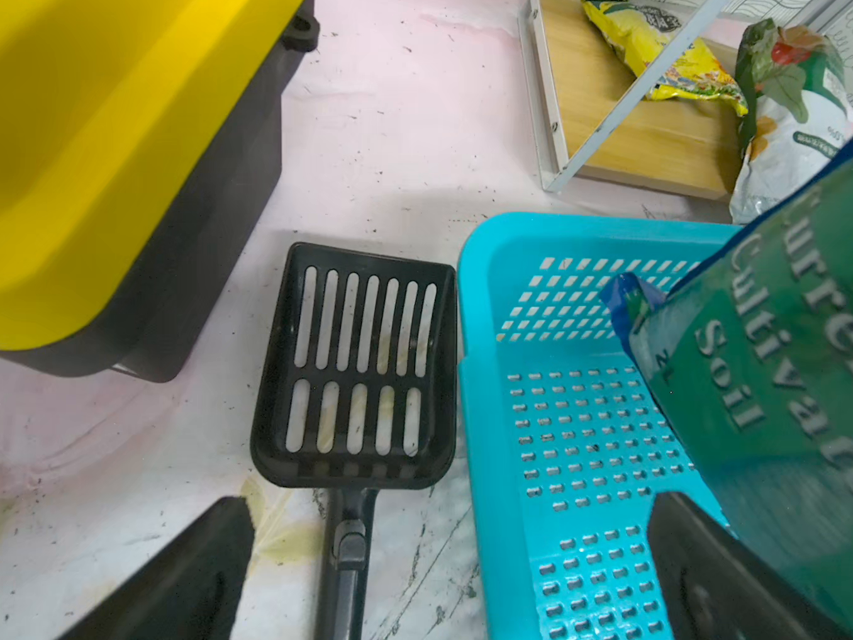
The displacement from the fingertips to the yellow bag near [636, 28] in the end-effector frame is 158 mm right, 105 mm up and 350 mm forward.
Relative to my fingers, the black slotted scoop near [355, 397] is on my left.
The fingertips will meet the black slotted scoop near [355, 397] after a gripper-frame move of 55 mm left, 77 mm down and 125 mm forward.
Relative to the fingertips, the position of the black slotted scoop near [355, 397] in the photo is higher.
